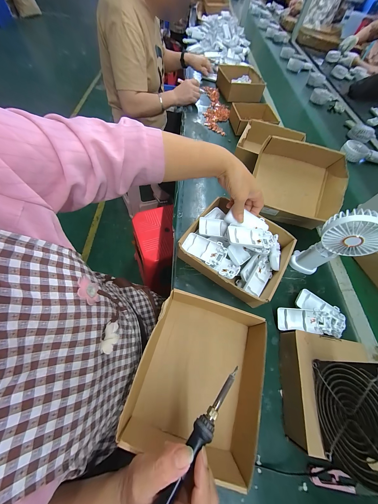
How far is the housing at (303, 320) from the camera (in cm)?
35.6
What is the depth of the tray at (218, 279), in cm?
39.5
